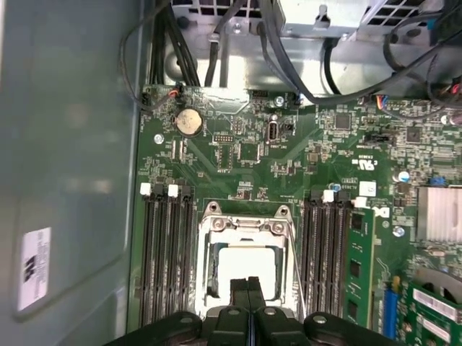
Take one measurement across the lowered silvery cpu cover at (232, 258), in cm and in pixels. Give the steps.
True size ≈ 7.8 cm
Edges: (196, 258), (296, 258)
Size in pixels = 296 - 196 = 100 px
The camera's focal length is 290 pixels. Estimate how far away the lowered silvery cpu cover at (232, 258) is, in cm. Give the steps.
Depth = focal length × true size / size in pixels = 290 × 7.8 / 100 = 22.6 cm
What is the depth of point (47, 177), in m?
0.121
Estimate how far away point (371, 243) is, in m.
0.194
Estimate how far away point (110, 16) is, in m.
0.174
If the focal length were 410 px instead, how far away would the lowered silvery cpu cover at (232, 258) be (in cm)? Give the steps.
Depth = focal length × true size / size in pixels = 410 × 7.8 / 100 = 32.0 cm
